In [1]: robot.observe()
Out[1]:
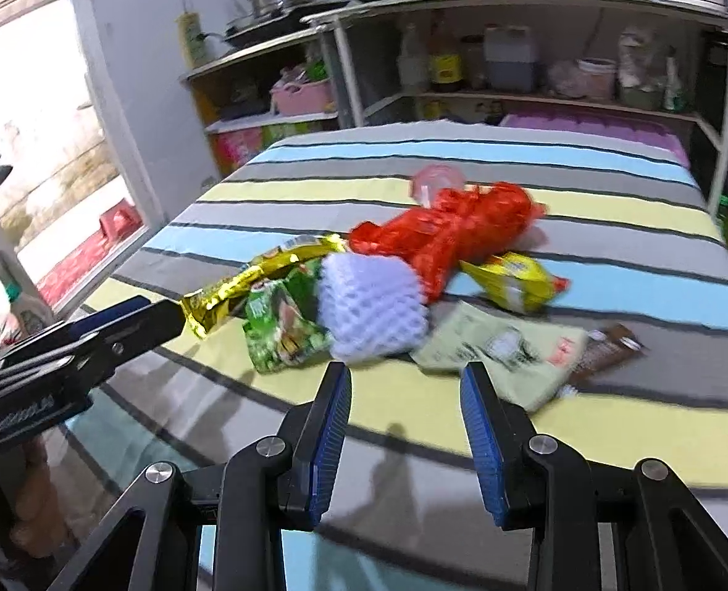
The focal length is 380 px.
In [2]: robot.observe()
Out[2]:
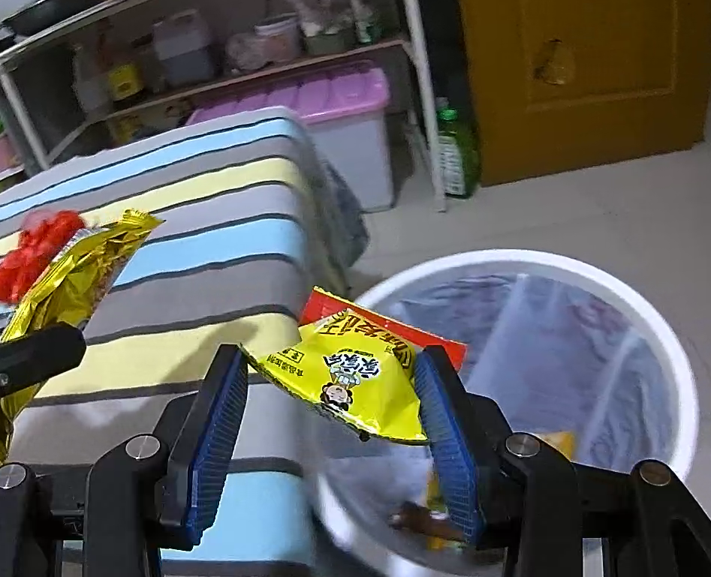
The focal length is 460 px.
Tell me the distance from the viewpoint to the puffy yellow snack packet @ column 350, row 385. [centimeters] About 12.4 cm
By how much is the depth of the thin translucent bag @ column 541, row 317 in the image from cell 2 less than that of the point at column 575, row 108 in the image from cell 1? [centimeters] 59.6 cm
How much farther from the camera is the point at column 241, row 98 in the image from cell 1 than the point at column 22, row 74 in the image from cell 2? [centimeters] 35.8 cm
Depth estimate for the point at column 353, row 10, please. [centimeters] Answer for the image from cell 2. About 105.4 cm
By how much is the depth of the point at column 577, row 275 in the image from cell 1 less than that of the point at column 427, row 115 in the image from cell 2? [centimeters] 77.7 cm
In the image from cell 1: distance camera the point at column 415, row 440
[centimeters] About 16.8 cm
